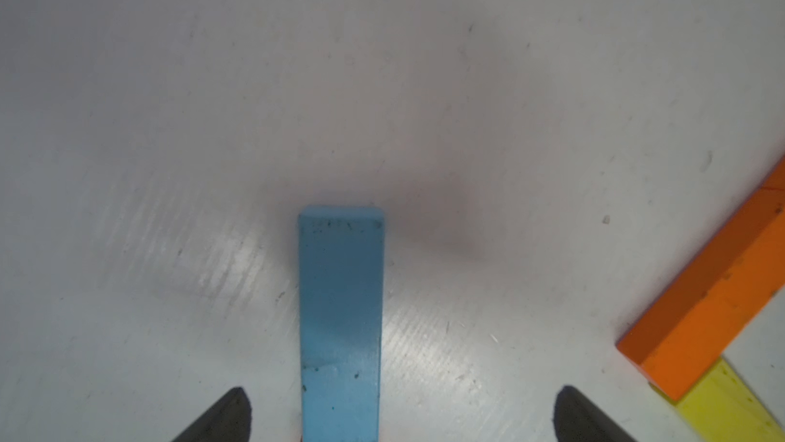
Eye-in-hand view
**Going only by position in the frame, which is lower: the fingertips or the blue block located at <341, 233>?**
In the frame, the fingertips appear lower than the blue block located at <341, 233>.

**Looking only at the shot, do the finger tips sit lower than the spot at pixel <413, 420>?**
No.

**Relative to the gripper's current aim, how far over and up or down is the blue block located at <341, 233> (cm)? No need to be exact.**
Aligning the claw with the blue block located at <341, 233> in the end effector's frame takes 1 centimetre to the left and 3 centimetres up.

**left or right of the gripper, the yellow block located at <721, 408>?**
Relative to my fingers, the yellow block located at <721, 408> is on my right.

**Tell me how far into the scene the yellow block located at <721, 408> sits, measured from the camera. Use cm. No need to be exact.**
The yellow block located at <721, 408> is at a depth of 15 centimetres.

